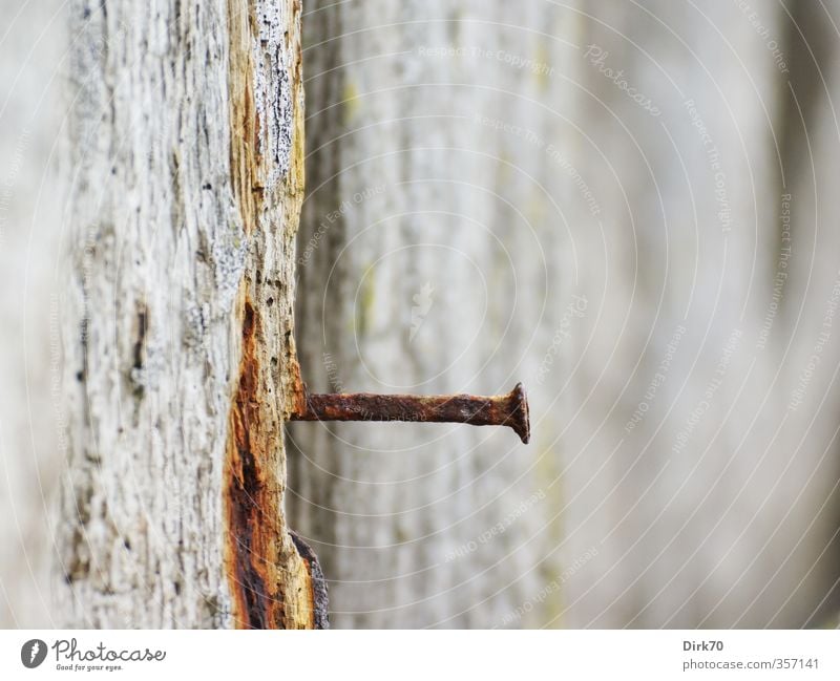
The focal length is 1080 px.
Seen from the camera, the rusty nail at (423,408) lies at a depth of 16.3 cm.
